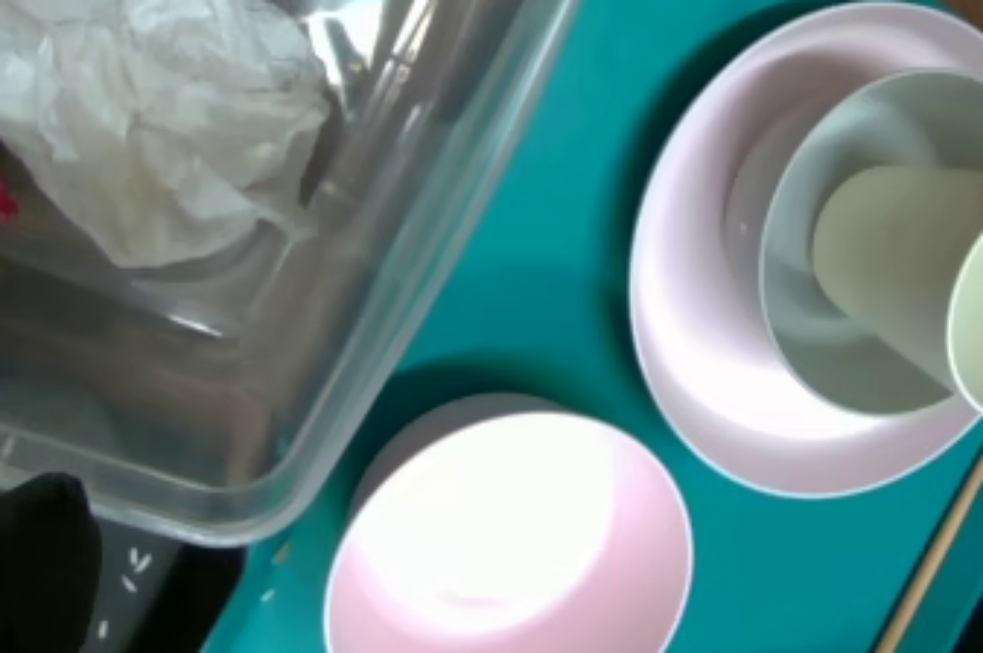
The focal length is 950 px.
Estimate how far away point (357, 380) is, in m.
0.21
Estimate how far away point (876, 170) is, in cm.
34.9
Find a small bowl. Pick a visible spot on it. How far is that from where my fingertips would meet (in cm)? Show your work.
Where the fingertips would meet: at (545, 527), depth: about 9.5 cm
Small bowl: at (514, 552), depth: about 33.6 cm
Ahead = object depth - fingertip depth = 33.6 - 9.5 = 24.1 cm
Right of the fingertips: about -1.3 cm
Down from the fingertips: about 9.4 cm
Straight-line distance = sqrt(ahead^2 + right^2 + down^2) = sqrt(24.1^2 + (-1.3)^2 + 9.4^2) = 25.9 cm
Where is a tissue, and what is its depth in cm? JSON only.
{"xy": [74, 18], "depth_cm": 24.0}
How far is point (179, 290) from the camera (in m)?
0.29
